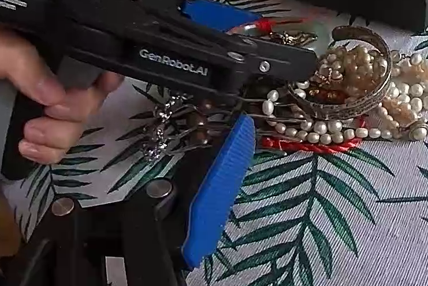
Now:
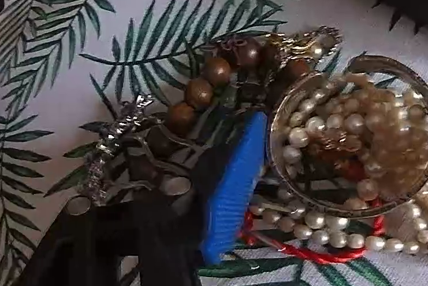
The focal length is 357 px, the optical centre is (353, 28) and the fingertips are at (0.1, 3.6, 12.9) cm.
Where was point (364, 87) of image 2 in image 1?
[339, 49]
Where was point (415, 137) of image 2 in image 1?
[374, 65]
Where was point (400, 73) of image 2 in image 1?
[361, 37]
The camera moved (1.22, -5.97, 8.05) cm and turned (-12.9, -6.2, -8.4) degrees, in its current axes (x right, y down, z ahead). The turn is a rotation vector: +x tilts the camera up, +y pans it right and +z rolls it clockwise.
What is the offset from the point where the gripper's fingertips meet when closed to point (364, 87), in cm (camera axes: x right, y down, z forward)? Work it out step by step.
Same point in image 1: (339, 49)
Lens distortion: small
Without the rotation = (339, 49) rotated by (12.9, 6.2, 8.4) degrees = (381, -31)
Disparity in y = -31 - 87 = -118 px
Pixels from centre = -31 - 28 = -59 px
Depth = (focal length * move down - pixels from centre * move ahead) / disparity = (357 * (-5.97) - (-59) * 8.05) / (-118) = (-2131.29 - (-474.95)) / (-118) = -1656.34 / (-118) = 14.0 cm
Right of the camera = (x - centre x) * depth / focal length = (364 - 353) * 14.0 / 357 = 0.4 cm
Down from the camera = (y - centre y) * depth / focal length = (87 - 28) * 14.0 / 357 = 2.3 cm
From the fingertips = (right, down, depth) - fingertips = (0.4, 2.3, 14.0) - (0.1, 3.6, 12.9) = (0.3, -1.3, 1.1) cm
Is that point where the fingertips would close? maybe
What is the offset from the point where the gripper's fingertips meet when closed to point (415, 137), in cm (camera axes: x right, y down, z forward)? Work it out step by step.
Same point in image 1: (374, 65)
Lens distortion: small
Without the rotation = (374, 65) rotated by (12.9, 6.2, 8.4) degrees = (413, -10)
Disparity in y = -10 - 137 = -147 px
Pixels from centre = -10 - 28 = -38 px
Depth = (focal length * move down - pixels from centre * move ahead) / disparity = (357 * (-5.97) - (-38) * 8.05) / (-147) = (-2131.29 - (-305.9)) / (-147) = -1825.39 / (-147) = 12.4 cm
Right of the camera ~ 2.3 cm
Down from the camera ~ 4.0 cm
From the fingertips = (right, down, depth) - fingertips = (2.3, 4.0, 12.4) - (0.1, 3.6, 12.9) = (2.2, 0.4, -0.5) cm
Is that point where the fingertips would close? maybe
